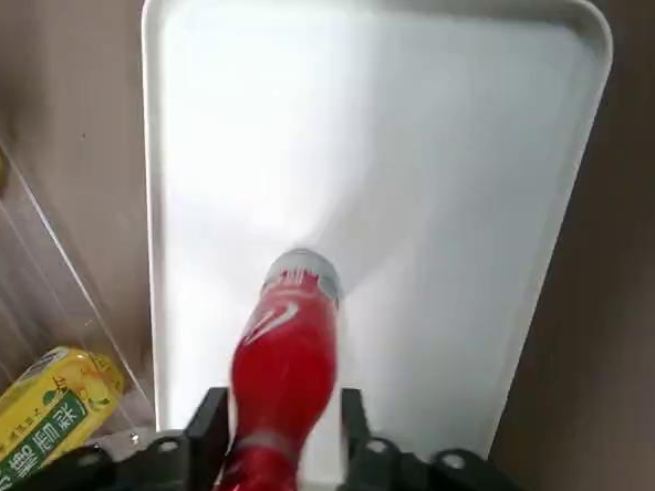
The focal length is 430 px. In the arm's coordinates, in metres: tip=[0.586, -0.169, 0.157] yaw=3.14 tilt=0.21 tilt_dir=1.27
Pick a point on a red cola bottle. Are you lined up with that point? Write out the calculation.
Red cola bottle: pixel (286, 354)
Where the gripper would land: (285, 410)
Error right in the picture ≈ -0.002 m
Error up in the picture ≈ 0.011 m
Picture right, in the arm's axes = (cos(yaw), sin(yaw)) = (cos(3.14), sin(3.14)) = (-1.000, 0.002)
Picture up, in the arm's axes = (-sin(yaw), cos(yaw)) = (-0.002, -1.000)
Move = error right * picture right + error up * picture up = -0.002 * (-1.000, 0.002) + 0.011 * (-0.002, -1.000) = (0.002, -0.011) m
New position = tip + move = (0.586, -0.169) + (0.002, -0.011) = (0.588, -0.180) m
Length of the move = sqrt(0.002^2 + (-0.011)^2) = 0.011 m
Lined up (within 0.02 m)? 0.011 < 0.02, so yes
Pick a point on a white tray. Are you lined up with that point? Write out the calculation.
White tray: pixel (450, 166)
Where the gripper would land: (285, 410)
Error right in the picture ≈ 0.087 m
Error up in the picture ≈ 0.072 m
Picture right, in the arm's axes = (cos(yaw), sin(yaw)) = (cos(3.14), sin(3.14)) = (-1.000, 0.002)
Picture up, in the arm's axes = (-sin(yaw), cos(yaw)) = (-0.002, -1.000)
Move = error right * picture right + error up * picture up = 0.087 * (-1.000, 0.002) + 0.072 * (-0.002, -1.000) = (-0.087, -0.072) m
New position = tip + move = (0.586, -0.169) + (-0.087, -0.072) = (0.499, -0.241) m
Length of the move = sqrt((-0.087)^2 + (-0.072)^2) = 0.113 m
Lined up (within 0.02 m)? 0.113 >= 0.02, so no
